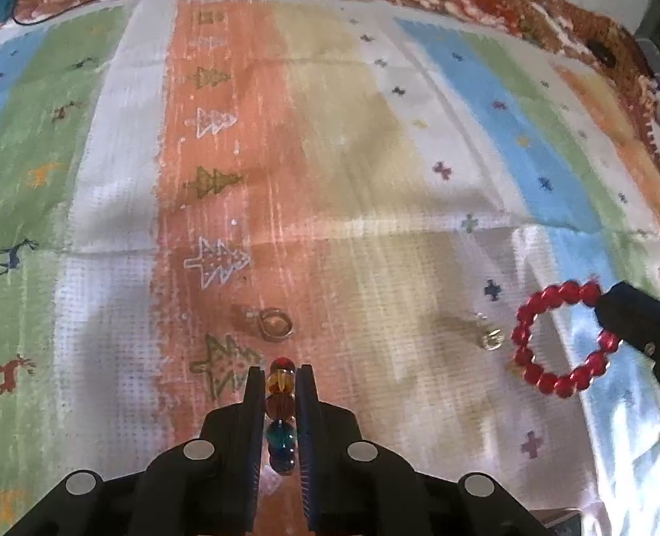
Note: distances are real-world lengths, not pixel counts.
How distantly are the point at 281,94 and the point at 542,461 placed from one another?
0.365 m

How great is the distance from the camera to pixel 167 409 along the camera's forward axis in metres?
0.179

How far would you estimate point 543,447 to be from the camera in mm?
213

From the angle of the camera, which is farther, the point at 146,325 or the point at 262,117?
the point at 262,117

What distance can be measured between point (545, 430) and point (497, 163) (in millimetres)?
244

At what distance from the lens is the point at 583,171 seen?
1.294 ft

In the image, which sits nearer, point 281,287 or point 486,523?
point 486,523

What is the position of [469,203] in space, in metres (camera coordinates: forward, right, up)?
(0.299, 0.117, 0.054)

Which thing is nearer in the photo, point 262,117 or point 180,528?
point 180,528

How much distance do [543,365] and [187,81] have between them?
38.4 cm

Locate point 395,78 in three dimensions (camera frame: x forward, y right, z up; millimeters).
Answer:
(376, 77, 207)

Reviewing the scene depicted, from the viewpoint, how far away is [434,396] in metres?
0.220

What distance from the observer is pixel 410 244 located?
0.268 meters

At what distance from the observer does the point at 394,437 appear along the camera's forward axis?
203 mm

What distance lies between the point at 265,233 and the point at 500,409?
197 millimetres

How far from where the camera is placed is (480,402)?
0.223m

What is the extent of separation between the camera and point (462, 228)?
0.930 ft

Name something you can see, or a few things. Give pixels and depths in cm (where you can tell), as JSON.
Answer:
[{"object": "small gold ring", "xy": [274, 325]}, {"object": "red round-bead bracelet", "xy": [560, 340]}, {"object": "striped woven bedspread", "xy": [125, 176], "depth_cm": 24.4}, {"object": "silver ring", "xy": [493, 340]}]
